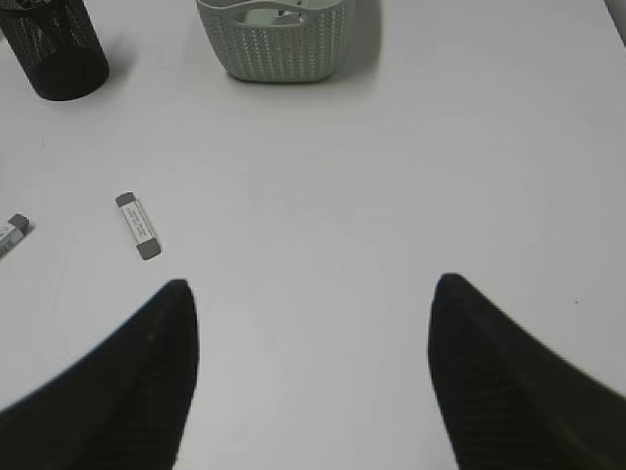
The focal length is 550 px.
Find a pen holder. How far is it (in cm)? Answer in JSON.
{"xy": [47, 30], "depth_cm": 48.9}
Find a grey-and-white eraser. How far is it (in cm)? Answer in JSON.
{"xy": [145, 238], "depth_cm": 42.6}
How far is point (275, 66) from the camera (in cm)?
52.5
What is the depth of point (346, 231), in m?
0.434
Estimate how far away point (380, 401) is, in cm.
34.9
